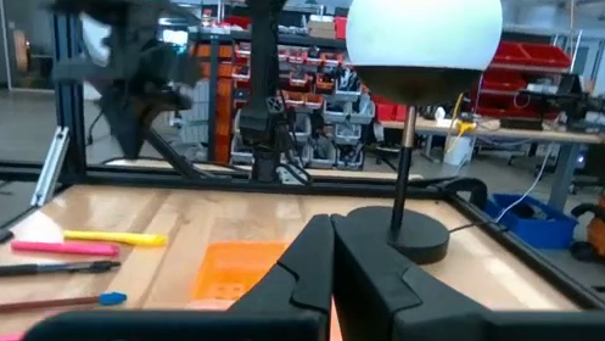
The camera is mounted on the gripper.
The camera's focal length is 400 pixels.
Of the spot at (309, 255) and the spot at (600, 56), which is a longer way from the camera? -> The spot at (600, 56)
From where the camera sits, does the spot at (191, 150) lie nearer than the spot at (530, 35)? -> Yes
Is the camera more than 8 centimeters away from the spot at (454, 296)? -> No
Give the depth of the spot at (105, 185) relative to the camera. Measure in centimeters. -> 71.4 centimeters
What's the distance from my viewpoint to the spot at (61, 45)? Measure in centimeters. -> 65.0 centimeters
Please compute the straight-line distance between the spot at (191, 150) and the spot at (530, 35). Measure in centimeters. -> 417.3 centimeters
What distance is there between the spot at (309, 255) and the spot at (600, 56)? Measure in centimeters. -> 573.3 centimeters
